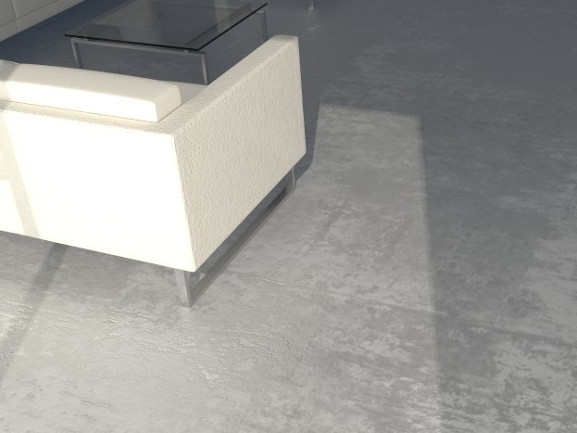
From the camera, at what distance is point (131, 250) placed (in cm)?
247

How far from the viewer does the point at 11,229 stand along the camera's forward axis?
8.75ft

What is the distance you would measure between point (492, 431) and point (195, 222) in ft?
3.28

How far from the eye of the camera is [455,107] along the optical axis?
143 inches

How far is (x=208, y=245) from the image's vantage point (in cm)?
245

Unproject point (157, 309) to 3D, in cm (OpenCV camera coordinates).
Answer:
(-40, 28, 253)

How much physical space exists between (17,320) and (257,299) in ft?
2.39

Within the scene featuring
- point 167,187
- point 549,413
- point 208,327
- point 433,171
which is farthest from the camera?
point 433,171

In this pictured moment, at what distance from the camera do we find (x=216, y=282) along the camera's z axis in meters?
2.62

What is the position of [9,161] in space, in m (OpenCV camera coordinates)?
(-0.82, -0.16, 2.50)

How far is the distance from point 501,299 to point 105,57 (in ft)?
9.18

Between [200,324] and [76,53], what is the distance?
2336 millimetres

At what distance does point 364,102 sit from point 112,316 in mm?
1717

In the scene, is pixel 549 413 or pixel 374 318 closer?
pixel 549 413

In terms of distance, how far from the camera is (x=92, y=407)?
218cm

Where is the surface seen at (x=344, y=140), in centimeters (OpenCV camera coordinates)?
(24, -31, 342)

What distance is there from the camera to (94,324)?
248cm

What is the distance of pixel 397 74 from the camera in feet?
13.1

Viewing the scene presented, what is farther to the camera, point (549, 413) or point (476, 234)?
point (476, 234)

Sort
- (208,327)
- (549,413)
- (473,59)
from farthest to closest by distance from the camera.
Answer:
1. (473,59)
2. (208,327)
3. (549,413)

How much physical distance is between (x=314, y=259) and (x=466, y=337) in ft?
2.01

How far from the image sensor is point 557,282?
97.7 inches

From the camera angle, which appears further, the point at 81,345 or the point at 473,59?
the point at 473,59
